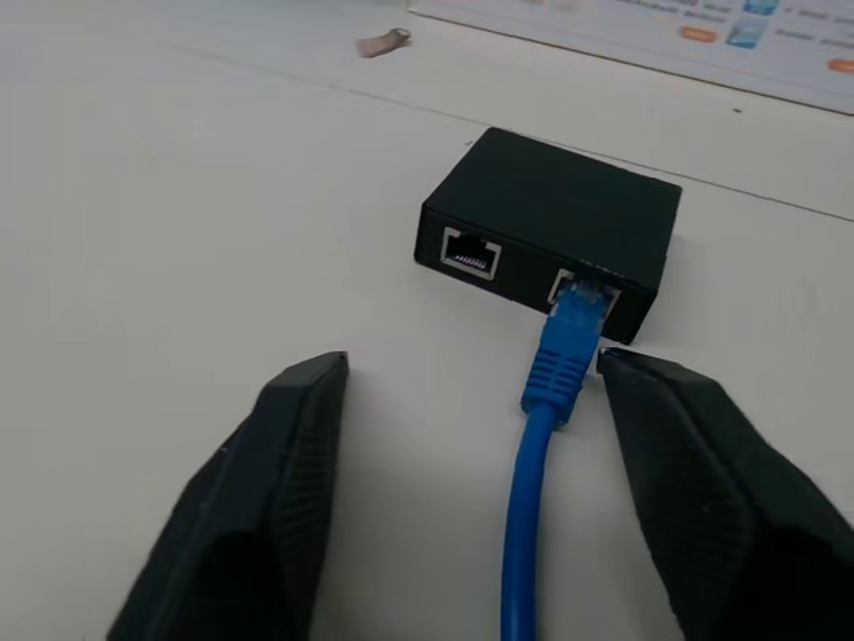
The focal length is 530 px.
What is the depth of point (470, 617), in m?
0.079
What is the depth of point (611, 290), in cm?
11.0
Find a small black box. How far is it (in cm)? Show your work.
Location: (529, 217)
Edges: (432, 193), (662, 268)
Span in pixels = √((662 − 432)² + (268 − 193)²) = 242 px
True span ≈ 5.3 cm
Depth = focal length × true span ÷ span in pixels = 530 × 5.3 ÷ 242 = 11.6 cm
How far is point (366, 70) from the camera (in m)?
0.218
